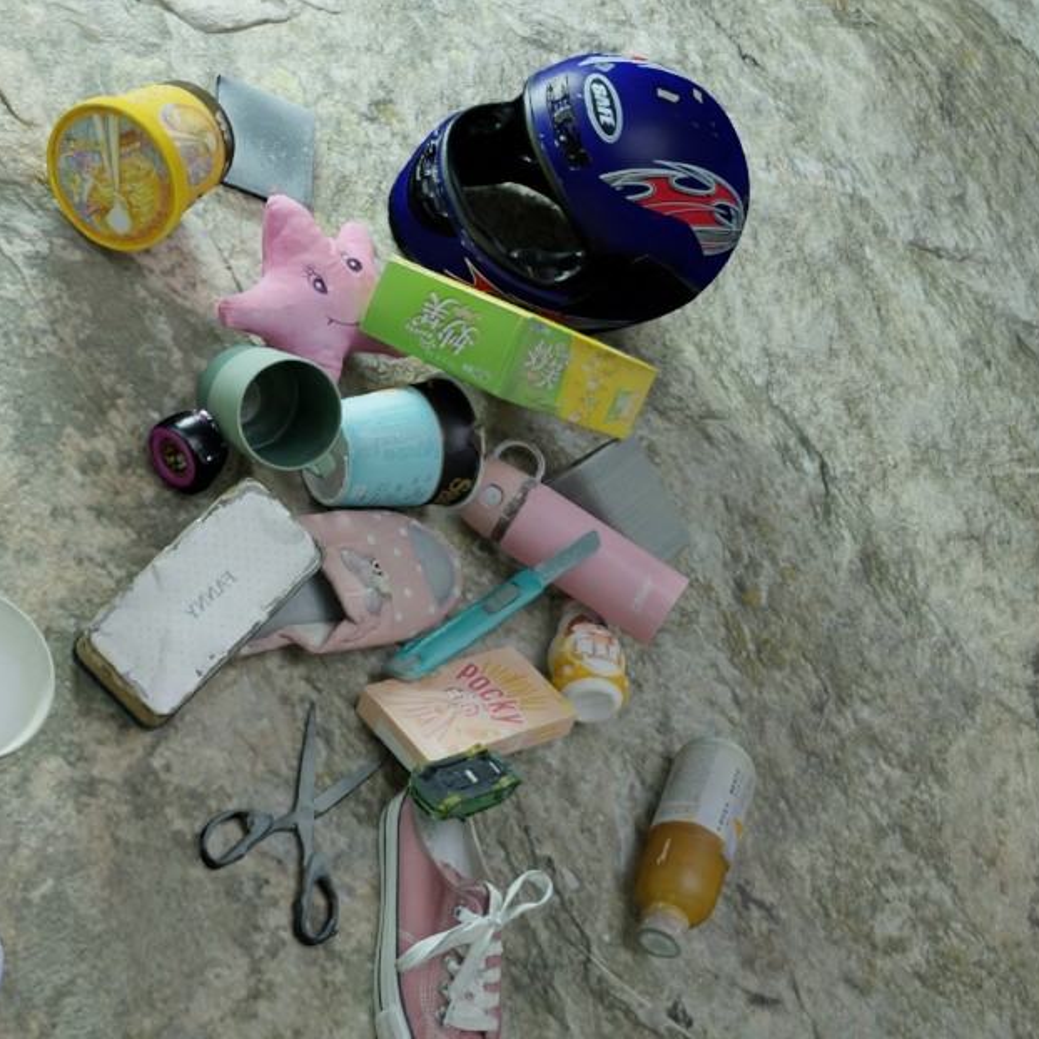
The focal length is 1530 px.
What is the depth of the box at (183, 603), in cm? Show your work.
Opposite edges: (289, 511), (108, 692)
Real size ≈ 17.4 cm
Apparent size = √((289 - 108)² + (692 - 511)²) = 256 px
Depth = focal length · real size / apparent size = 1530 · 17.4 / 256 = 104.0 cm
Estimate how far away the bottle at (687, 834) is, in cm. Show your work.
Opposite edges: (726, 738), (654, 955)
Real size ≈ 18.1 cm
Apparent size = √((726 - 654)² + (955 - 738)²) = 229 px
Depth = focal length · real size / apparent size = 1530 · 18.1 / 229 = 120.9 cm
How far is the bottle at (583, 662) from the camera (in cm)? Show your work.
Opposite edges: (581, 605), (581, 722)
Real size ≈ 9.6 cm
Apparent size = 722 - 605 = 117 px
Depth = focal length · real size / apparent size = 1530 · 9.6 / 117 = 125.5 cm
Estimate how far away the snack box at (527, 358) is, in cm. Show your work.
Opposite edges: (371, 294), (641, 409)
Real size ≈ 24.1 cm
Apparent size = √((641 - 371)² + (409 - 294)²) = 293 px
Depth = focal length · real size / apparent size = 1530 · 24.1 / 293 = 125.8 cm
